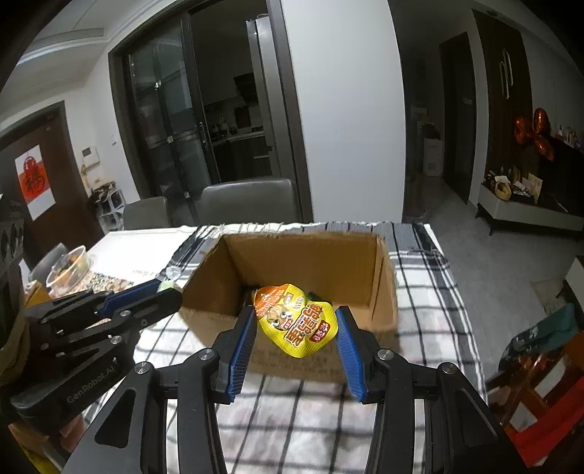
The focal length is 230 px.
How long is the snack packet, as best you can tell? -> Around 4.6 centimeters, longest side.
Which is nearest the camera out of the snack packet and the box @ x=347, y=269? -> Going with the snack packet.
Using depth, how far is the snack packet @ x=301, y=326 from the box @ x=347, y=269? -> Estimated: 22.4 centimeters.
